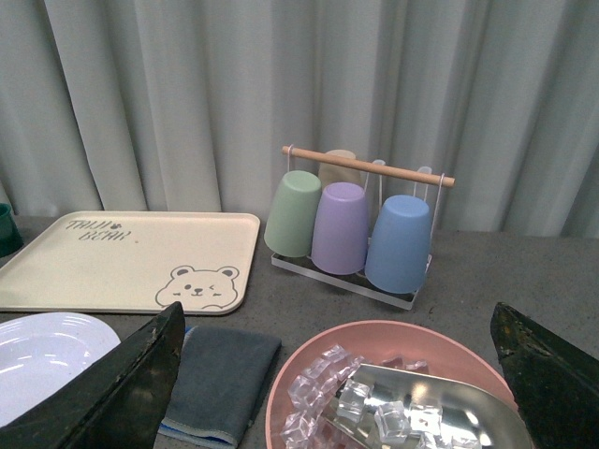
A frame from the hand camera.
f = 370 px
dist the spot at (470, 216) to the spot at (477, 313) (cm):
27.1
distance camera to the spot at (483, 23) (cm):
57.1
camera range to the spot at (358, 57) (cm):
57.3
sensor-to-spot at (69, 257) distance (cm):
62.0
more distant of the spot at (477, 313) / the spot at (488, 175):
spot at (488, 175)
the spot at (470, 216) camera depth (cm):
72.9
